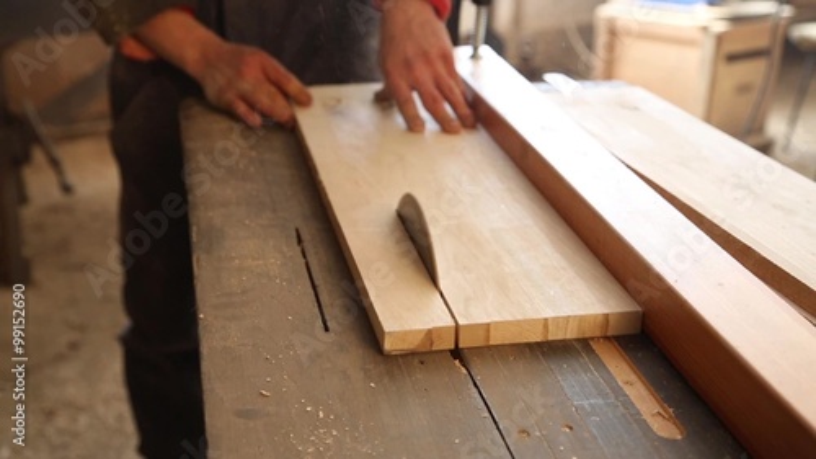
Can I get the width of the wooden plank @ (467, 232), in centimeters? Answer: Approx. 23.6 centimeters.
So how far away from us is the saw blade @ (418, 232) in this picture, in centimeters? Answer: Approx. 150.9 centimeters.
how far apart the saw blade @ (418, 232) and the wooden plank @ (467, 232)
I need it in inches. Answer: Approx. 2.4 inches.
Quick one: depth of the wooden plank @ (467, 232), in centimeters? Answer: Approx. 154.0 centimeters.
